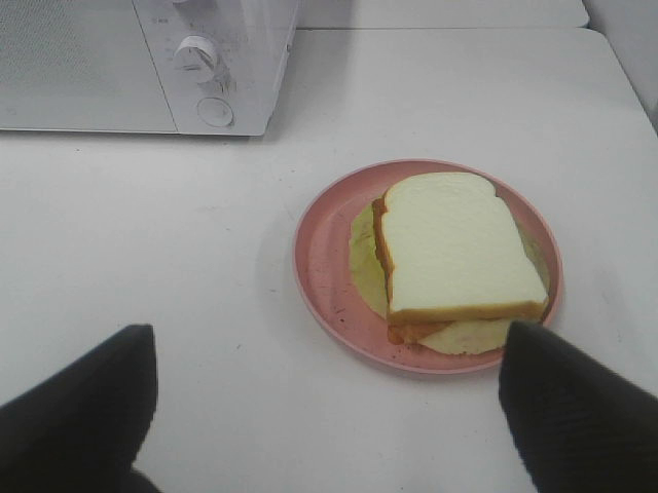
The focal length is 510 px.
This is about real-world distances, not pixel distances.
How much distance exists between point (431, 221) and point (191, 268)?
0.21 m

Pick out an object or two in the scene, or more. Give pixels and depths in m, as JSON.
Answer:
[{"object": "round pink plate", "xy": [318, 266], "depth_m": 0.434}, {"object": "thick white-bread sandwich", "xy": [458, 248], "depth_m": 0.381}]

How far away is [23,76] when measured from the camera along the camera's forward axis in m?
0.50

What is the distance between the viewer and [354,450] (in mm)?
340

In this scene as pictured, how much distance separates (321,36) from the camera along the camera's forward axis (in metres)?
0.68

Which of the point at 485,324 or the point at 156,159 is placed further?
the point at 156,159

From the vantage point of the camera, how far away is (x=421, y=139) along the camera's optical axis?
1.777 ft

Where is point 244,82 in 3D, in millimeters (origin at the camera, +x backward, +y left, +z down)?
(-480, 79, -135)

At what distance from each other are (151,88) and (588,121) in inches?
17.73

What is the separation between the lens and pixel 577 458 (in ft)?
0.29

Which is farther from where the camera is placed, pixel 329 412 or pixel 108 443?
pixel 329 412

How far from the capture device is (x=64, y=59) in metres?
0.48

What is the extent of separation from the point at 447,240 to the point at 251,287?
0.17 meters

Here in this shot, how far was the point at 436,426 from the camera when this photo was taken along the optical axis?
34.7 cm

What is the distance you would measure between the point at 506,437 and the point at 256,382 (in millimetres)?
174

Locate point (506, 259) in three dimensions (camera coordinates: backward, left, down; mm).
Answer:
(-374, -129, 24)

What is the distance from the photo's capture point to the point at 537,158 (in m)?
0.52

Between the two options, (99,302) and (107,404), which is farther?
(99,302)
